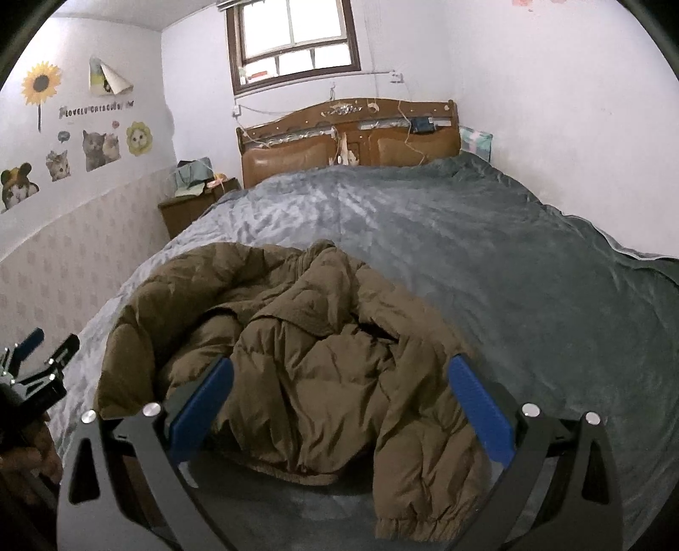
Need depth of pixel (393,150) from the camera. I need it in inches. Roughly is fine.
69 in
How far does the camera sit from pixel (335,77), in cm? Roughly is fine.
162 cm
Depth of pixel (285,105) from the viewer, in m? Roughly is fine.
1.75 m
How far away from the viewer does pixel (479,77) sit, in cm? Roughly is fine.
116 cm
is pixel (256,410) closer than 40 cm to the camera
yes
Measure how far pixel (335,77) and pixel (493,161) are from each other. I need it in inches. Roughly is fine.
52 in
